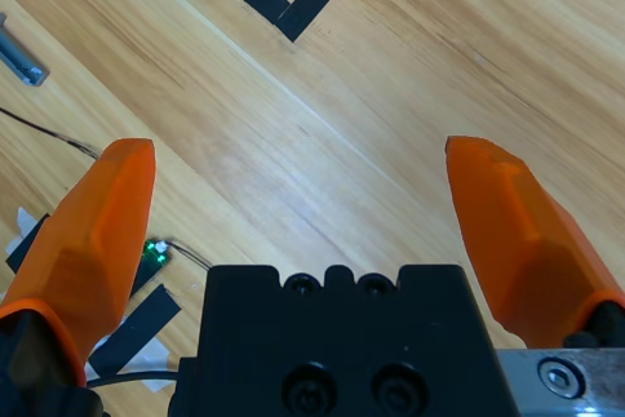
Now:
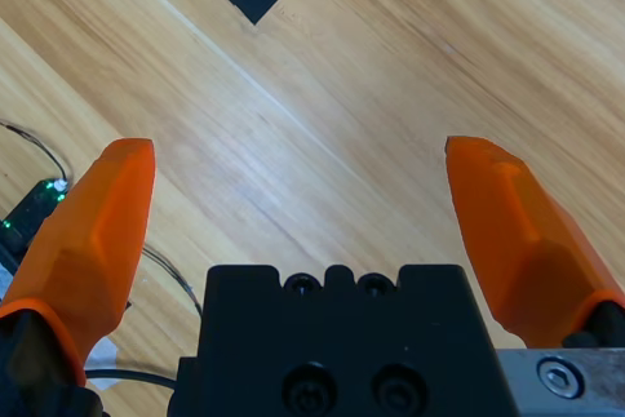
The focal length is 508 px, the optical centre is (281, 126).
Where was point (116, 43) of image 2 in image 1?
[166, 63]
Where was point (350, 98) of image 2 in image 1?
[385, 108]
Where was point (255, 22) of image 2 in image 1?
[293, 40]
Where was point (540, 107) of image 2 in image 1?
[572, 112]
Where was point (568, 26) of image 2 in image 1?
[597, 32]
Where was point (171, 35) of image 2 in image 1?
[215, 54]
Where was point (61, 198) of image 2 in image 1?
hidden
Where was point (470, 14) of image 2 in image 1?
[499, 25]
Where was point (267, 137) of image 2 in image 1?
[307, 147]
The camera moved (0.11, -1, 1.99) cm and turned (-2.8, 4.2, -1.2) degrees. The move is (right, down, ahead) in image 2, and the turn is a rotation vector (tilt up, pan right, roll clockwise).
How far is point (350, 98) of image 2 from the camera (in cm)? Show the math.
In image 1: (385, 108)
Lens distortion: small
With the camera's turn undone = (385, 108) rotated by (2.8, -4.2, 1.2) degrees = (348, 85)
Shift in y = 85 − 98 = -13 px
Pixels from centre = 85 − 126 = -41 px
Depth = (focal length × move down − pixels from centre × move ahead) / shift = (508 × (-1) − (-41) × 1.99) / (-13) = (-508 − (-81.59)) / (-13) = -426.41 / (-13) = 32.8 cm
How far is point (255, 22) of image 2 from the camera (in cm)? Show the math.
In image 1: (293, 40)
Lens distortion: small
With the camera's turn undone = (293, 40) rotated by (2.8, -4.2, 1.2) degrees = (258, 14)
Shift in y = 14 − 22 = -8 px, too small to triangulate
Depth ≈ 34.2 cm
